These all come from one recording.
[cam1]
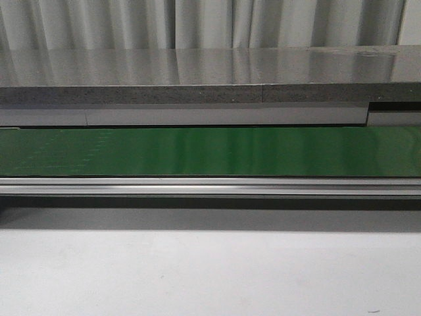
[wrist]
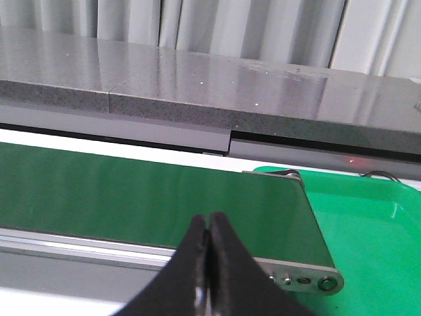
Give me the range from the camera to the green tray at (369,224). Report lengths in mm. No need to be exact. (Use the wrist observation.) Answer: 421 millimetres
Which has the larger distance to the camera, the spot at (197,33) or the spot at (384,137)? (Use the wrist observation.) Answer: the spot at (197,33)
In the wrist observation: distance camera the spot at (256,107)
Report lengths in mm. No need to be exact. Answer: 545 millimetres
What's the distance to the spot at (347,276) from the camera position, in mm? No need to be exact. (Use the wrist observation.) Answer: 334 millimetres
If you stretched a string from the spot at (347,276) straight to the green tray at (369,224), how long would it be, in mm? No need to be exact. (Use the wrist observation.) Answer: 114 millimetres
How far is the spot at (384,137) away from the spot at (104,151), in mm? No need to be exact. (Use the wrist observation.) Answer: 456 millimetres
